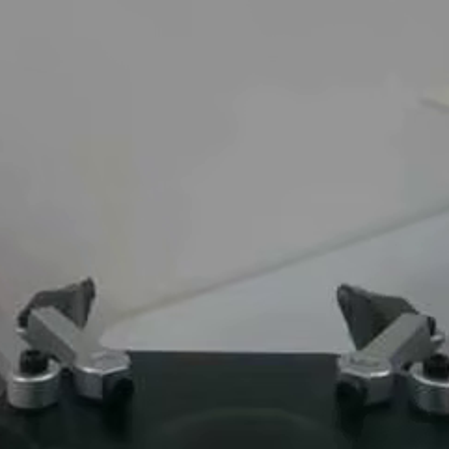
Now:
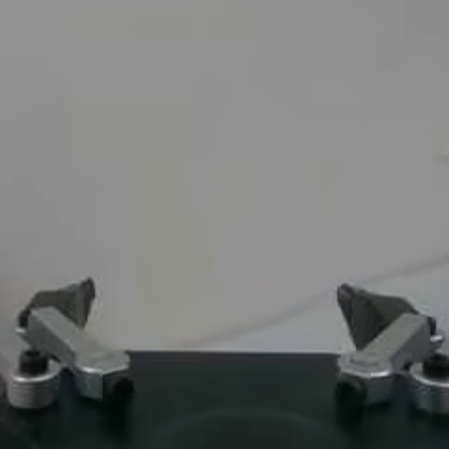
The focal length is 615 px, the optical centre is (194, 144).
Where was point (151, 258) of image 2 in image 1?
[143, 209]
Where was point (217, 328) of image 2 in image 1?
[207, 278]
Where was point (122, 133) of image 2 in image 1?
[114, 84]
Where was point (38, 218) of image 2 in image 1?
[31, 169]
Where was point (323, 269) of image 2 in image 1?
[312, 221]
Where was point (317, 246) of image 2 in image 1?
[307, 199]
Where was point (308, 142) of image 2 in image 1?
[300, 95]
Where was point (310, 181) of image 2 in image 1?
[301, 134]
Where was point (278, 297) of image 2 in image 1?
[268, 248]
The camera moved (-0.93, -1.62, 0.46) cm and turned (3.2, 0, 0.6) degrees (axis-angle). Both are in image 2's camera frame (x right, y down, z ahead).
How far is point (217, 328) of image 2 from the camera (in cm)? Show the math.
Same point in image 1: (207, 278)
Lens distortion: small
With the camera's turn undone = (207, 278) rotated by (-3.2, 0, -0.6) degrees = (209, 314)
Shift in y = 314 − 328 = -14 px
Pixels from centre = 314 − 144 = 170 px
Depth = (focal length × move down − pixels from centre × move ahead) / shift = (615 × (-1.62) − 170 × 0.46) / (-14) = (-996.3 − 78.2) / (-14) = -1074.5 / (-14) = 76.8 cm
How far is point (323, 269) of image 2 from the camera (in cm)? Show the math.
Same point in image 1: (312, 221)
Lens distortion: small
With the camera's turn undone = (312, 221) rotated by (-3.2, 0, -0.6) degrees = (314, 255)
Shift in y = 255 − 269 = -14 px
Pixels from centre = 255 − 144 = 111 px
Depth = (focal length × move down − pixels from centre × move ahead) / shift = (615 × (-1.62) − 111 × 0.46) / (-14) = (-996.3 − 51.06) / (-14) = -1047.36 / (-14) = 74.8 cm
